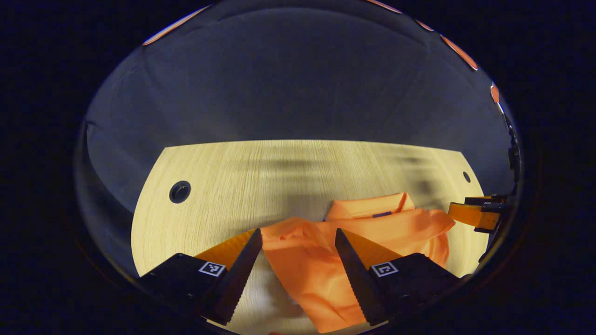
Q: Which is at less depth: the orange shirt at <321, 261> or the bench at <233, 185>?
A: the orange shirt
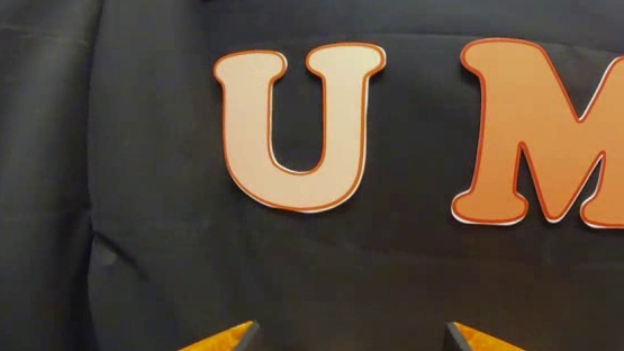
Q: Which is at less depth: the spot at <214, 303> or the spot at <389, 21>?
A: the spot at <389, 21>
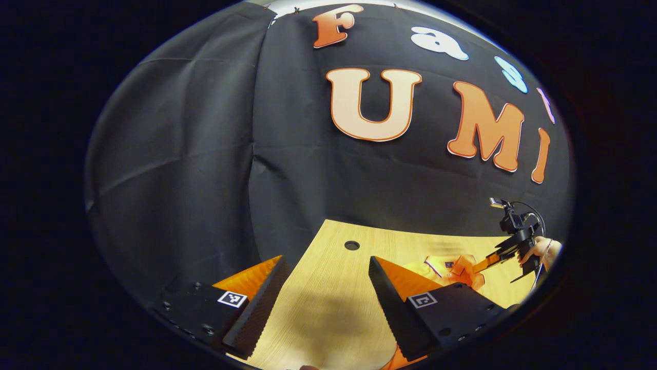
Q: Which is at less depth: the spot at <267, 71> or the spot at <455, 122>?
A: the spot at <455, 122>
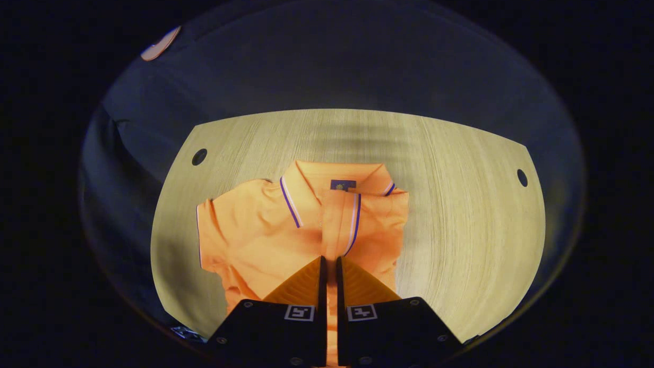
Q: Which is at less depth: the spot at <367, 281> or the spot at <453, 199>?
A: the spot at <367, 281>
